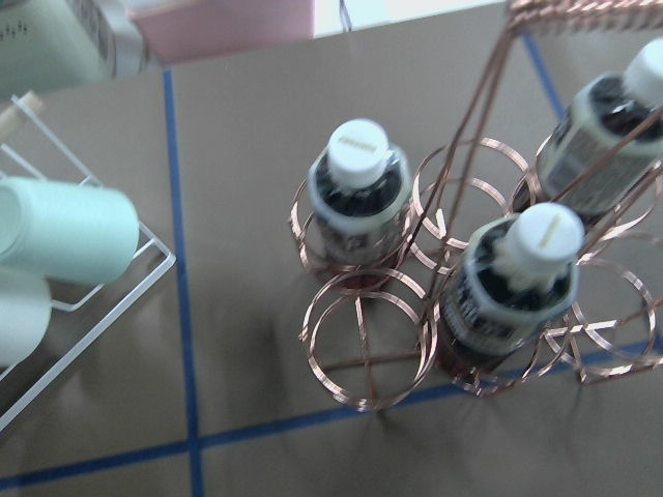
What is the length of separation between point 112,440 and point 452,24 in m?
0.55

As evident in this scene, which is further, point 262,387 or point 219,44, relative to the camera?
point 219,44

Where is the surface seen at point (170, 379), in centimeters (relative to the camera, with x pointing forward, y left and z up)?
(42.1, 14.1, -11.2)

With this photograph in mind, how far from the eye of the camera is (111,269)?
0.35 metres

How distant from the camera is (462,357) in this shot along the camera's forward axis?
0.34 m

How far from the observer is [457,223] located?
18.05 inches

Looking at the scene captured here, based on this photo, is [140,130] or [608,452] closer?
[608,452]

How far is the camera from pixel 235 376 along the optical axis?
418mm

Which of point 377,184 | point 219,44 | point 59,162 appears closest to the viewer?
point 377,184

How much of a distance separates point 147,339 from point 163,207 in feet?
0.43

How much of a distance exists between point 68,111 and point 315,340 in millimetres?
380

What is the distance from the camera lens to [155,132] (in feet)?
1.70

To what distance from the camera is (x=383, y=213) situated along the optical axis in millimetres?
273

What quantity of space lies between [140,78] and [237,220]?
21.9cm

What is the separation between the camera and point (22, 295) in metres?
0.34

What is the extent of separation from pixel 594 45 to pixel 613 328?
31.6 centimetres

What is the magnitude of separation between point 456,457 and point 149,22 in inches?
22.87

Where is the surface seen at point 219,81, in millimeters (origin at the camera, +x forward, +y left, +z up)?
(538, 126, 190)

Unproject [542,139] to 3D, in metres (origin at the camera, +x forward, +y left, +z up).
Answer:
(0.487, -0.213, 0.113)

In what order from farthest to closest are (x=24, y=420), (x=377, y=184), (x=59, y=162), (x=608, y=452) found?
1. (x=59, y=162)
2. (x=24, y=420)
3. (x=608, y=452)
4. (x=377, y=184)

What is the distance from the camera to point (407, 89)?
52.0 centimetres

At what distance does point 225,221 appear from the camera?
0.47 meters

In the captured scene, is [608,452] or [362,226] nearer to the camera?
[362,226]
